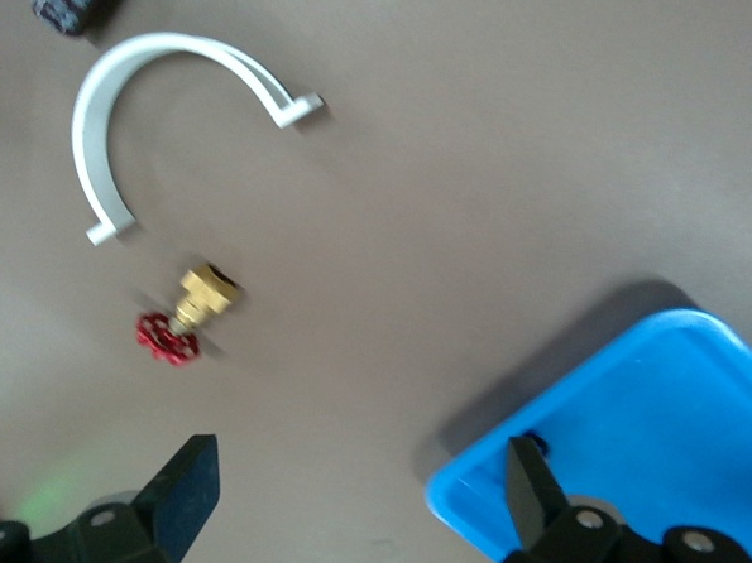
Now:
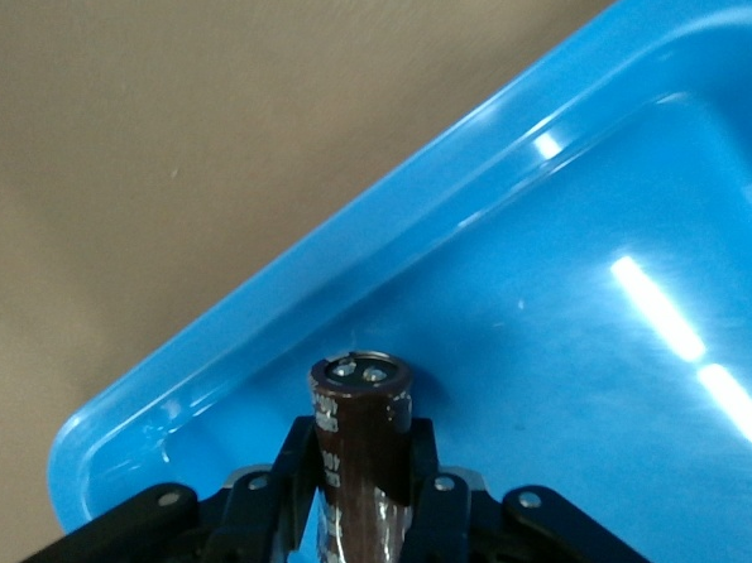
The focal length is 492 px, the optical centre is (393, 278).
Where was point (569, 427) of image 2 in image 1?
[635, 436]
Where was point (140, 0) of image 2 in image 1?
[430, 308]
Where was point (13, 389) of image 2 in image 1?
[376, 460]
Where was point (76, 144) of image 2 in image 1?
[403, 363]
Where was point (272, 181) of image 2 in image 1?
[497, 366]
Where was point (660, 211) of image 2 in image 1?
[660, 359]
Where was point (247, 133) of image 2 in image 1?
[484, 351]
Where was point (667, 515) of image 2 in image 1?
[679, 460]
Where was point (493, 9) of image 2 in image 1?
[585, 298]
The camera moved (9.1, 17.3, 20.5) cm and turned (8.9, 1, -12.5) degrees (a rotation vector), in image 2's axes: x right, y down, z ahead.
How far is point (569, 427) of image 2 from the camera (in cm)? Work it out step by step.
Match in image 1: (635, 436)
Lens distortion: small
With the camera's turn undone = (635, 436) rotated by (-8.9, -1, 12.5) degrees = (591, 576)
Shift in y = 576 - 427 = 149 px
Pixels from centre = 576 - 278 = 298 px
Depth = (focal length × move down - pixels from centre × move ahead) / shift = (492 × 17.3 - 298 × 20.5) / 149 = (8511.6 - 6109) / 149 = 2402.6 / 149 = 16.1 cm
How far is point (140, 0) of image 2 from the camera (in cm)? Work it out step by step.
Match in image 1: (430, 308)
Lens distortion: small
With the camera's turn undone = (430, 308) rotated by (-8.9, -1, 12.5) degrees = (406, 392)
Shift in y = 392 - 0 = 392 px
Pixels from centre = 392 - 278 = 114 px
Depth = (focal length × move down - pixels from centre × move ahead) / shift = (492 × 17.3 - 114 × 20.5) / 392 = (8511.6 - 2337) / 392 = 6174.6 / 392 = 15.8 cm
